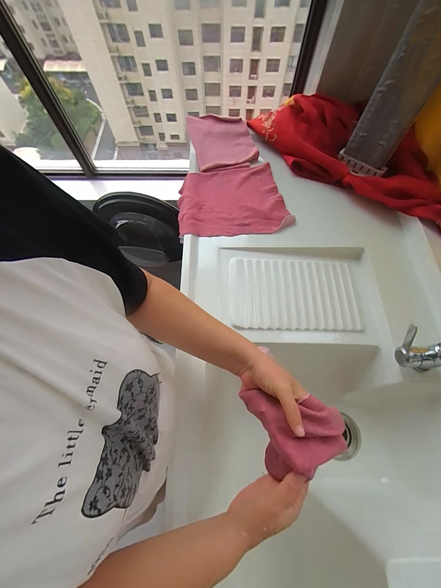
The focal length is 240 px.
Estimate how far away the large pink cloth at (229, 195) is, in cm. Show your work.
Opposite edges: (179, 233), (294, 217)
Physical size ~ 31.9 cm
Size in the image = sqrt((294 - 179)**2 + (233 - 217)**2) = 116 px
Distance = focal length * physical size / size in the image = 240 * 31.9 / 116 = 66.0 cm
